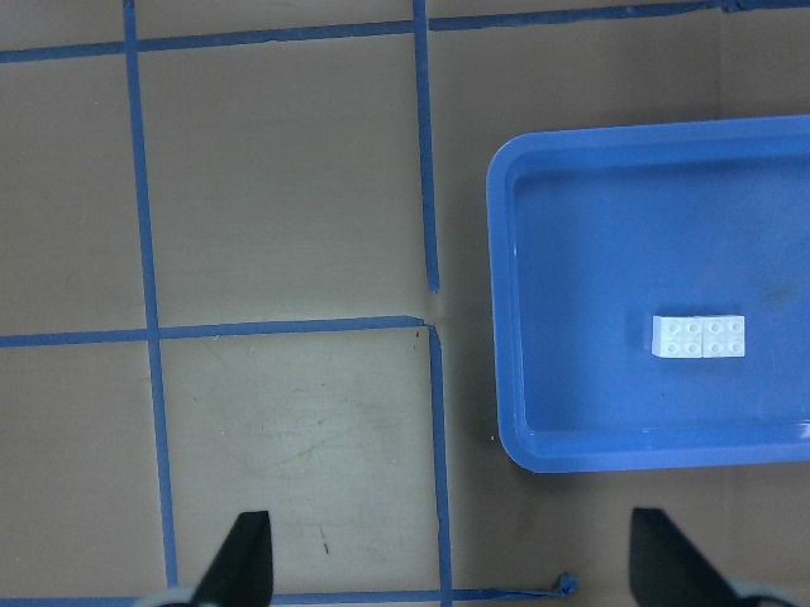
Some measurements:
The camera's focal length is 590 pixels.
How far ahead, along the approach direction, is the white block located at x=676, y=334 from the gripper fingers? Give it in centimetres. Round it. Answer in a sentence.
Along where the gripper points, the separation between its tips and the white block located at x=676, y=334 is 31 centimetres.
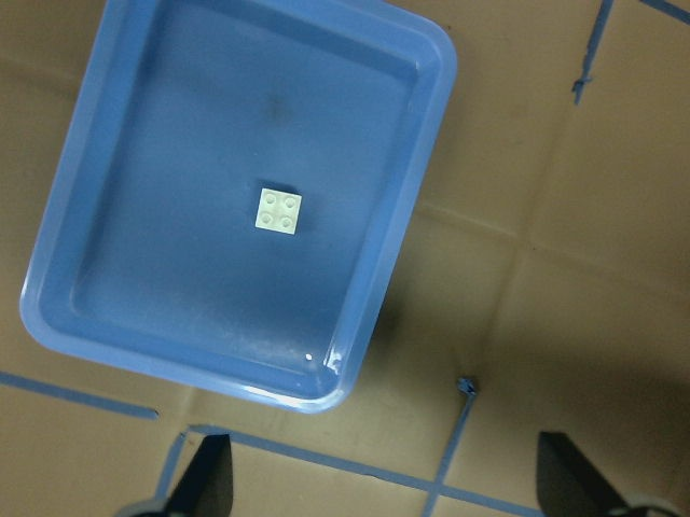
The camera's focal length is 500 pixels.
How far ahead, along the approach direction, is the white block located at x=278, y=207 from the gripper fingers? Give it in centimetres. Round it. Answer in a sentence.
Along where the gripper points, the separation between its tips and the white block located at x=278, y=207 is 25 centimetres.
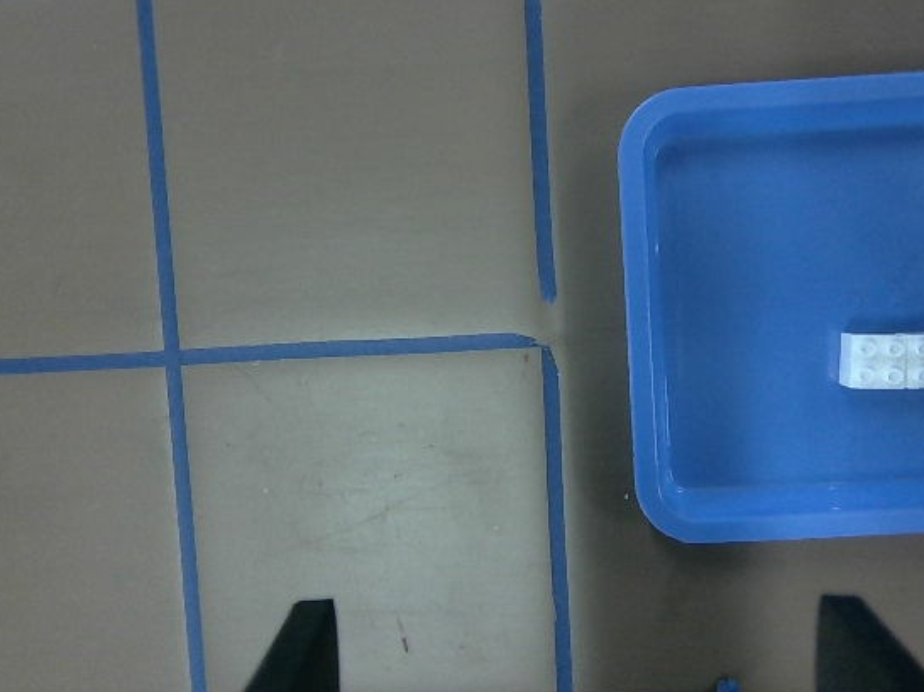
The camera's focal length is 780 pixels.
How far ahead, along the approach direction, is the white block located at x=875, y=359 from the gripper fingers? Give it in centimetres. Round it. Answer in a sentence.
Along where the gripper points, the separation between its tips and the white block located at x=875, y=359 is 31 centimetres.
